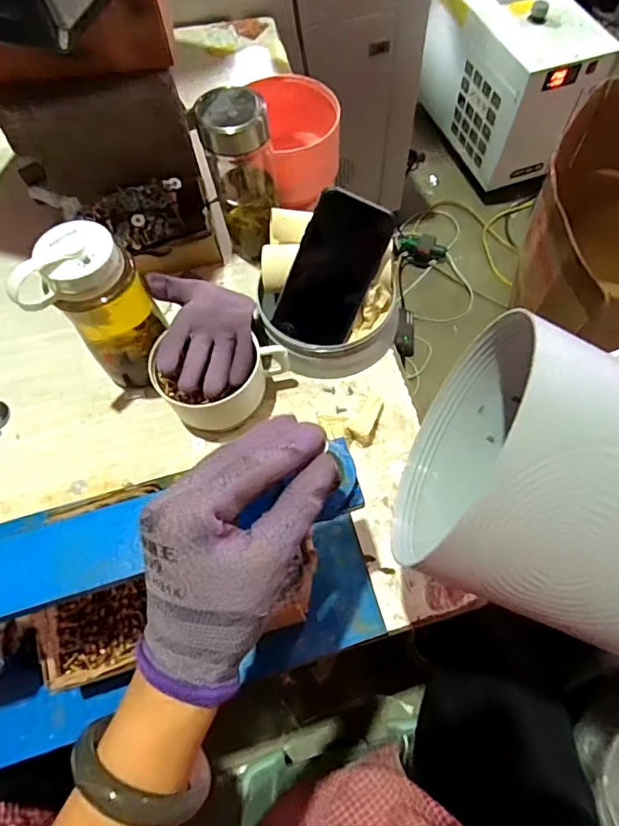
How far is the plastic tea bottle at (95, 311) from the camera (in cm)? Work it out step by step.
Endpoints: (11, 273), (150, 384)
Physical span ≈ 17.8 cm
Span in pixels = √((150 - 11)² + (384 - 273)²) = 178 px
Focal length ≈ 510 px
Distance from the camera = focal length × physical span / span in pixels = 510 × 17.8 / 178 = 51.0 cm
